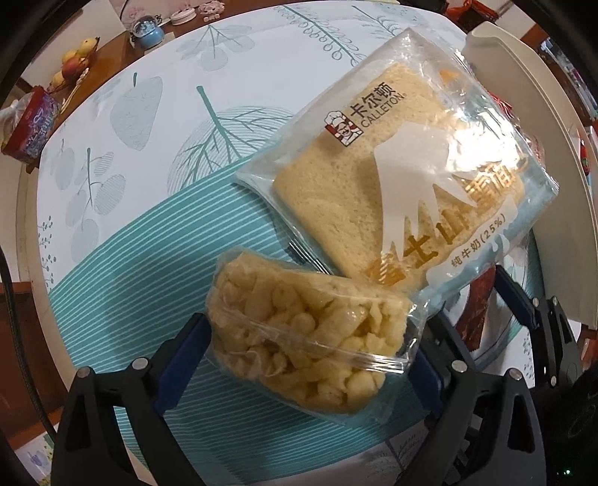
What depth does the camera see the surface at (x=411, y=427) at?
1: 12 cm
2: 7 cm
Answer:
1
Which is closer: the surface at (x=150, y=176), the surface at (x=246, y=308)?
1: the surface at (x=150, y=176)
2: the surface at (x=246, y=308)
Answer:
2
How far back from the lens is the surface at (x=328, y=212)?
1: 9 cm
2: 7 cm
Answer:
1
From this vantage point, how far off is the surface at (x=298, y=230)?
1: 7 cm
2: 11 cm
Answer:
2
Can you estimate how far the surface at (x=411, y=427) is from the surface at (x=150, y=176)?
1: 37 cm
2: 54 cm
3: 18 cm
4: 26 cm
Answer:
4
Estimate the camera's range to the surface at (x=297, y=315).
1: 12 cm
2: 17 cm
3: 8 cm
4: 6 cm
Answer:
3
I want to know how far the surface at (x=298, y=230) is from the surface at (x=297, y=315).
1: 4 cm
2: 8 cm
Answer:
1
